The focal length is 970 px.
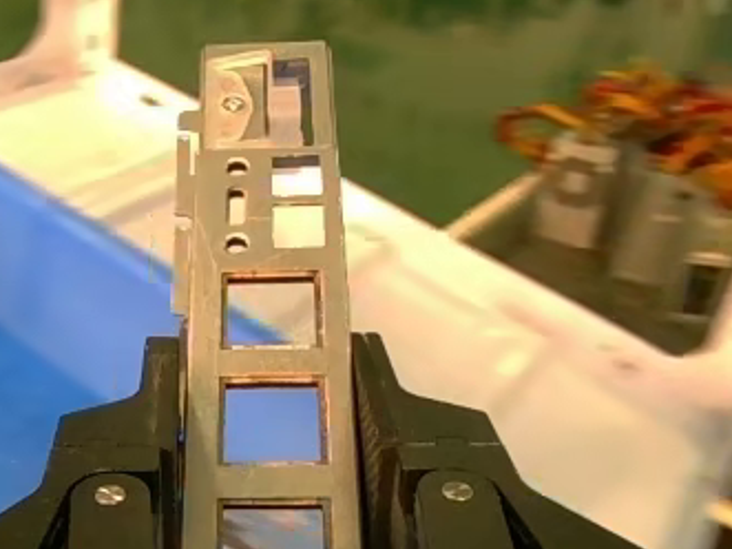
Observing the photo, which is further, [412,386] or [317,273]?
[412,386]

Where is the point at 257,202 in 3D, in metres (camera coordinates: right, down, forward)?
(-0.020, -0.013, 0.176)

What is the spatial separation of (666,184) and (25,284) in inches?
40.37

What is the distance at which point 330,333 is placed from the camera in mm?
162

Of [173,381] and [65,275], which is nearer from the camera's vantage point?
[173,381]

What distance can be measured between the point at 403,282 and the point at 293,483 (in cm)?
43.1

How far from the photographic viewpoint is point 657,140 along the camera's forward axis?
4.503 feet

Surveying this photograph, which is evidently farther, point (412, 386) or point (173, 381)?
point (412, 386)

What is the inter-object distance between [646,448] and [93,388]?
279 mm

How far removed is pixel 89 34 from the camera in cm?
66.3

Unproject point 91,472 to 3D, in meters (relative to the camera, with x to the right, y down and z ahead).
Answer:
(-0.036, 0.026, 0.120)

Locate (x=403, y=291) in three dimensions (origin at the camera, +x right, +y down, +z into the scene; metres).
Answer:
(0.020, 0.011, 0.568)

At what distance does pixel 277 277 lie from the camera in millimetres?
169

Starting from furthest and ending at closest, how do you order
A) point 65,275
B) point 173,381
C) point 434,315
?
point 434,315, point 65,275, point 173,381

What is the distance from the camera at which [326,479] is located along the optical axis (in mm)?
146

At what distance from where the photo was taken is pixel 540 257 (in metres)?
1.38

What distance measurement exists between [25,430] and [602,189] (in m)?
1.14

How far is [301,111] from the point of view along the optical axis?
19.9 centimetres

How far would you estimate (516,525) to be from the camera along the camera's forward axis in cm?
12.0

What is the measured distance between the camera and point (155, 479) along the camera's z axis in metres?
0.12

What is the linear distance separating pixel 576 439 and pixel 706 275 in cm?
84.6

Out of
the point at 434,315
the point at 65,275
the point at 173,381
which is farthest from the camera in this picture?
the point at 434,315

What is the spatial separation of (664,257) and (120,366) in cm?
103.0
